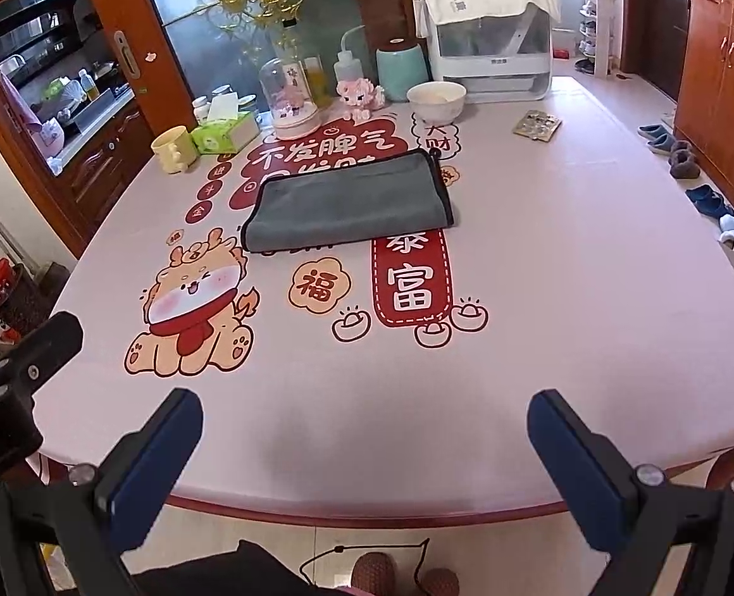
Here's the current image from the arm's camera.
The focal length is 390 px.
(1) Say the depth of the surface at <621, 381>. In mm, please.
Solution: 332 millimeters
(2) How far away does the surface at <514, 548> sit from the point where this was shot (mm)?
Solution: 813 millimeters
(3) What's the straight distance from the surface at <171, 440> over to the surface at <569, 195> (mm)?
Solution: 580 millimeters
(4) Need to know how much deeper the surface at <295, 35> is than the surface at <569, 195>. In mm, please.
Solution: 239 millimeters
